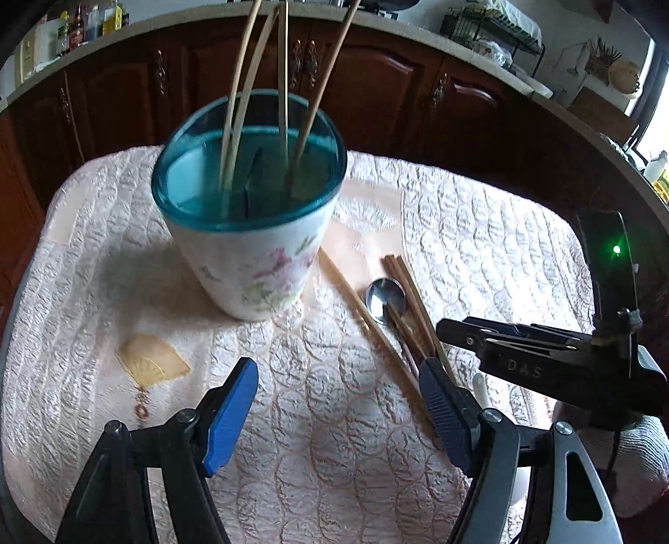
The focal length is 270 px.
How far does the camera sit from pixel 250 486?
0.131 meters

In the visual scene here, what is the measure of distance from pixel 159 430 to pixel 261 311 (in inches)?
5.54

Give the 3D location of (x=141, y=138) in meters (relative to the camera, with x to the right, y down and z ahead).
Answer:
(-0.640, -0.459, 0.648)

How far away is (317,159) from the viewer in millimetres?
171

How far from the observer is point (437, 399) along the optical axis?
91 millimetres

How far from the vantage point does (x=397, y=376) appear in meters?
0.203

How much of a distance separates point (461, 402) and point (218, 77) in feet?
2.865

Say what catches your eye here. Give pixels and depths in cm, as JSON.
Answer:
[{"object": "floral holder cup", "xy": [253, 253], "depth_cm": 13.6}]

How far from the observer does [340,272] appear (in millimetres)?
251

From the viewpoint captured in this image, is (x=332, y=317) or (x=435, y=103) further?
(x=435, y=103)

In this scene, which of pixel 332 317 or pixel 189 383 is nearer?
pixel 189 383

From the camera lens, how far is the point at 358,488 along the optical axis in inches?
5.62

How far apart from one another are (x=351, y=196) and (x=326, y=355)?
6.96 inches

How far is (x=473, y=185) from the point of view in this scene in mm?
334

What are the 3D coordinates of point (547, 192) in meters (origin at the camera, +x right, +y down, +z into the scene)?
(0.710, -0.283, 0.672)

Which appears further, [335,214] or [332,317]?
[335,214]

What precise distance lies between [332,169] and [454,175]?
0.822ft

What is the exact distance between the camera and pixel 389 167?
1.006 feet
